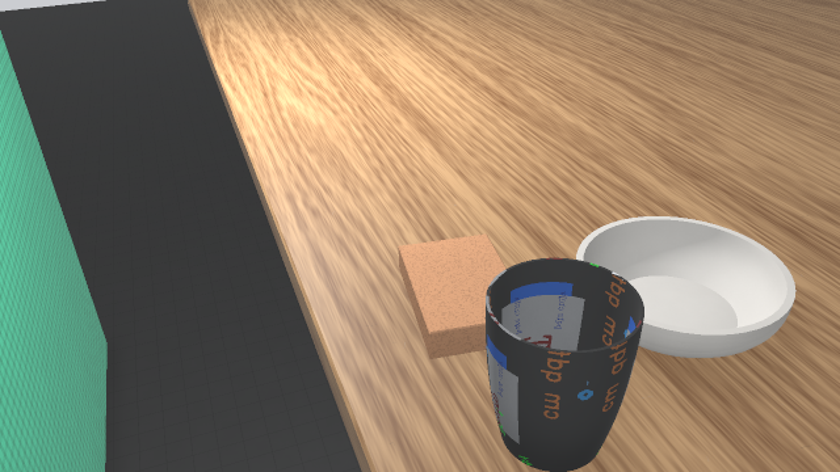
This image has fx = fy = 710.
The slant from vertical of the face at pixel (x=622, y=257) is 42 degrees.
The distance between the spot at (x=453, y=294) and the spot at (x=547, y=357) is 14 centimetres.
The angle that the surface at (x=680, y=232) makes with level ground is 81 degrees.
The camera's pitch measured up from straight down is 58 degrees.
